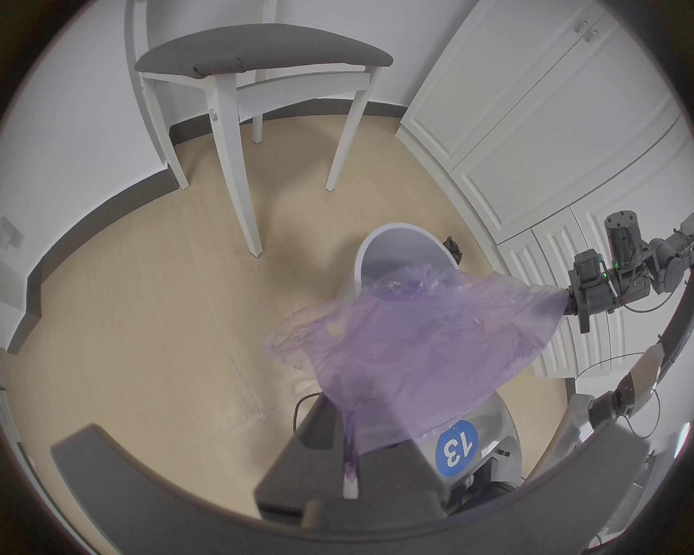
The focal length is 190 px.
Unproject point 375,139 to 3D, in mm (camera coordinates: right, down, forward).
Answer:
(153, -710, 814)

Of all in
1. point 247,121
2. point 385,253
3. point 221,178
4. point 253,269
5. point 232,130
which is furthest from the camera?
point 247,121

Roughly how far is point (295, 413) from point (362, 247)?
40.6cm

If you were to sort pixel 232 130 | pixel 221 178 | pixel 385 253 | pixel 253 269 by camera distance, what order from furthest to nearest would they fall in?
1. pixel 221 178
2. pixel 253 269
3. pixel 385 253
4. pixel 232 130

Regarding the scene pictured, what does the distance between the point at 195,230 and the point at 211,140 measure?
447mm

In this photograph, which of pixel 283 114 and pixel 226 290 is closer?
pixel 226 290

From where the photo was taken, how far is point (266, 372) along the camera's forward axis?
0.392 metres

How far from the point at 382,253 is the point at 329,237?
222 millimetres

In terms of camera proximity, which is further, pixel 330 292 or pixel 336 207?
pixel 336 207

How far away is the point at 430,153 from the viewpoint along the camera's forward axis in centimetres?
77.8

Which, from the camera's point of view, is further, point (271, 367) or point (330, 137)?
point (330, 137)

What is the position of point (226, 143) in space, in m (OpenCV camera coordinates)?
(-0.142, -0.161, 0.169)

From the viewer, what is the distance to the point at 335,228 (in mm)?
568

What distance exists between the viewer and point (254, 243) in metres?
0.406

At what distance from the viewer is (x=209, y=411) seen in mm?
319

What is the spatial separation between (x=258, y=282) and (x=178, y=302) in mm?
221

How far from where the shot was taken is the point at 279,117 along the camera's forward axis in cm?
66.6

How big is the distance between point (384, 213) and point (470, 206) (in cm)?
46.3

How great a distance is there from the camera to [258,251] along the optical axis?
1.467ft

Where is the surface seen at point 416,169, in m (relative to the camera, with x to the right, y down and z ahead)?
(0.357, -0.545, 0.824)

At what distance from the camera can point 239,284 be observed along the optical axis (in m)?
0.435

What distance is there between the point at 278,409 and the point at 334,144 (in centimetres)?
96.0

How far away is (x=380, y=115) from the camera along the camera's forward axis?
918mm
